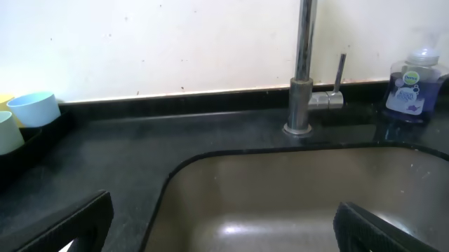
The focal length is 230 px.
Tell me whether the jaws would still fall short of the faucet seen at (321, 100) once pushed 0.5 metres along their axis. No.
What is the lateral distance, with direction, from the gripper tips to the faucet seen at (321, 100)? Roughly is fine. 0.16 metres to the right.
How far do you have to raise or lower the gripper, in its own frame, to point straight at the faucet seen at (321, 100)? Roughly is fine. 0.07 metres down.
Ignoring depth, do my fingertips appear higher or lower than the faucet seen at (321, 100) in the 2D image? Lower.
